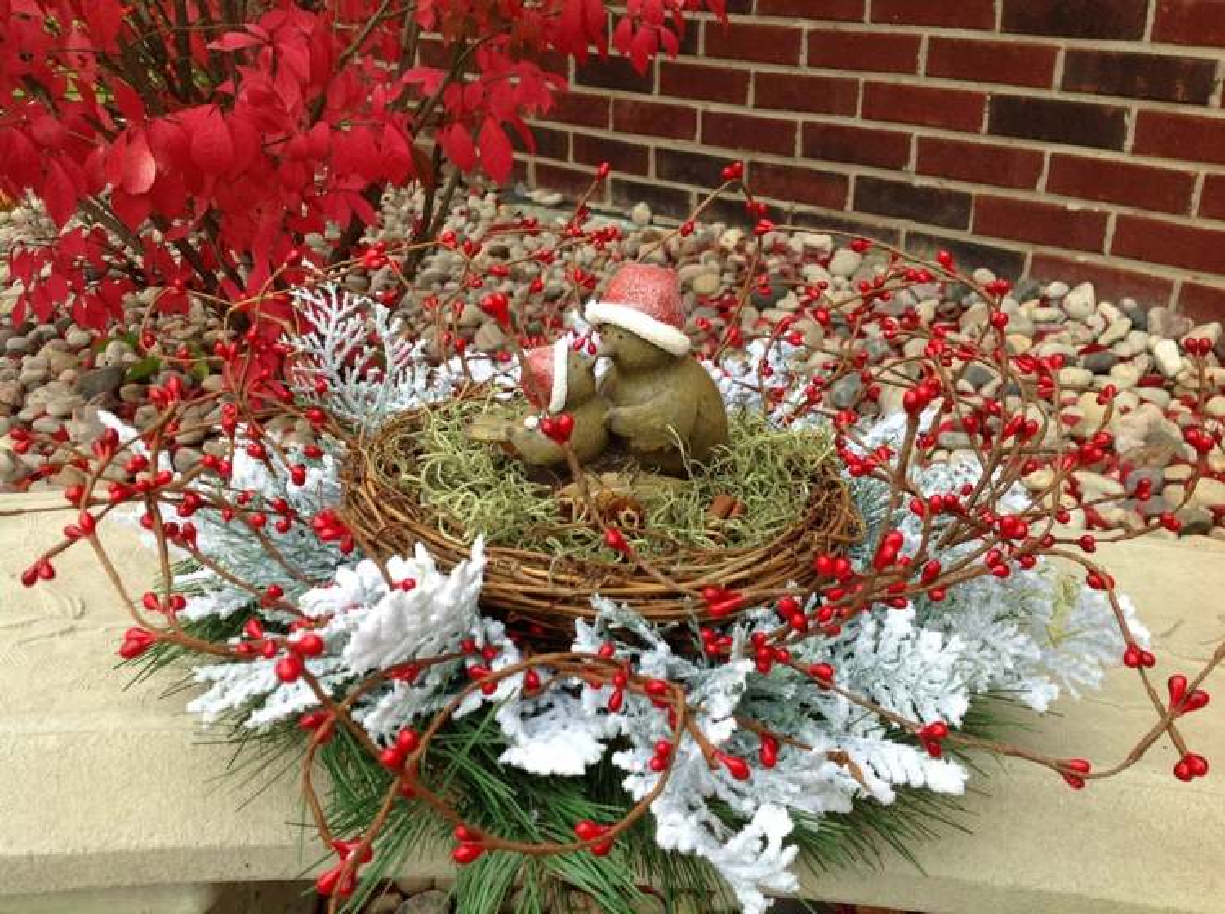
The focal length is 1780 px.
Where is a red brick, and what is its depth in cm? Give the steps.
Location: (1121, 183)
Endpoints: (1047, 173), (1191, 193)
Apparent size = sqrt((1191 - 1047)**2 + (193 - 173)**2) = 145 px
Real size ~ 16.0 cm
Distance = focal length * real size / apparent size = 1780 * 16.0 / 145 = 196.4 cm
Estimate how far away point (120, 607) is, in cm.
129.3
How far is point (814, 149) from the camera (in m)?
2.219
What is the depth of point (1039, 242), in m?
2.057
